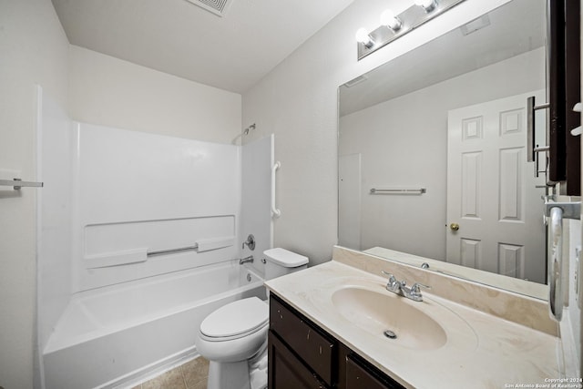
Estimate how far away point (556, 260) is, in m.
0.386
